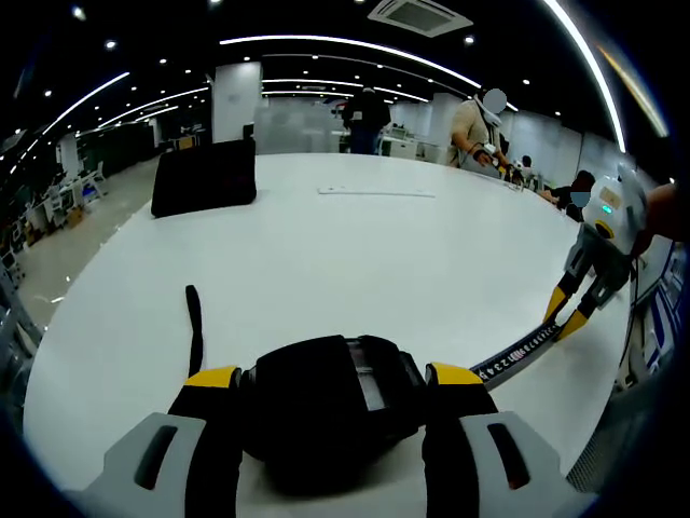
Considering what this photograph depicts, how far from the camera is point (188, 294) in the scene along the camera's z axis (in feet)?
0.642

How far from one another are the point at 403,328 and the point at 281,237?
0.673 ft

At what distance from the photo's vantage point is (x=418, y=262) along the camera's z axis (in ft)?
0.941

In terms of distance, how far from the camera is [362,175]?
2.160 ft

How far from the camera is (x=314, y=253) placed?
286mm

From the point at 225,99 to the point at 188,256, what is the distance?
4.864 metres

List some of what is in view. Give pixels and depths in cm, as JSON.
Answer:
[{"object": "case", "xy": [329, 403], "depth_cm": 6.1}]

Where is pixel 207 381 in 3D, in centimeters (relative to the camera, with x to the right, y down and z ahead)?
(-5.8, 5.1, 7.7)

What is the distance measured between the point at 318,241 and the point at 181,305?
0.195 meters

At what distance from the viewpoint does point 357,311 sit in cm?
21.2

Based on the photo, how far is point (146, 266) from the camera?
0.231m

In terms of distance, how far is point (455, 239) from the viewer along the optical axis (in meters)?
0.360

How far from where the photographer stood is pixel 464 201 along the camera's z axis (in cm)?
57.7

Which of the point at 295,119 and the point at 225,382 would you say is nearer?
the point at 225,382

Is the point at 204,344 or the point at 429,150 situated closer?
the point at 204,344

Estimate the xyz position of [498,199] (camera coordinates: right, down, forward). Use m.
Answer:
(0.609, -0.250, 0.707)

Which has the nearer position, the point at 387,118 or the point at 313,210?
the point at 313,210

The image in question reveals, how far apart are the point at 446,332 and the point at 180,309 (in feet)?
0.863
